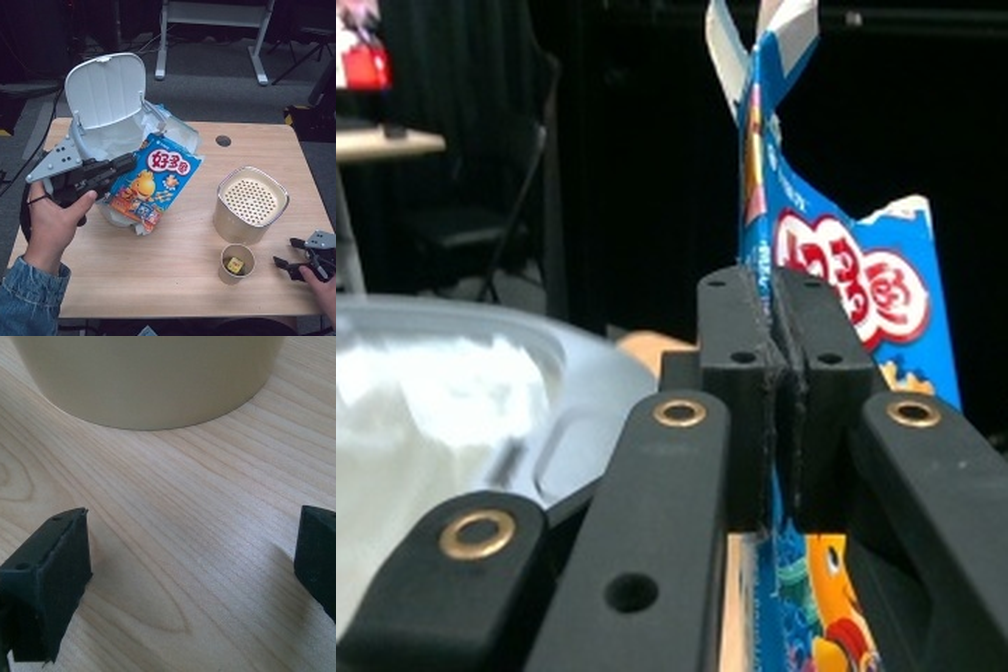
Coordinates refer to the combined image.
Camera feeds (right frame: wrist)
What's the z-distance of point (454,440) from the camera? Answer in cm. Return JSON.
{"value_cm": 24.5}
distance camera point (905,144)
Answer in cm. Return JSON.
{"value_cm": 108.4}
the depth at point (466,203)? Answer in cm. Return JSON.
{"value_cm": 228.1}
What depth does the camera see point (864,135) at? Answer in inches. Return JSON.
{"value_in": 44.2}
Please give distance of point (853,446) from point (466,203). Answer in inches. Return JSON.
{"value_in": 93.9}
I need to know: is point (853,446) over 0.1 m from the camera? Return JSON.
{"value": false}
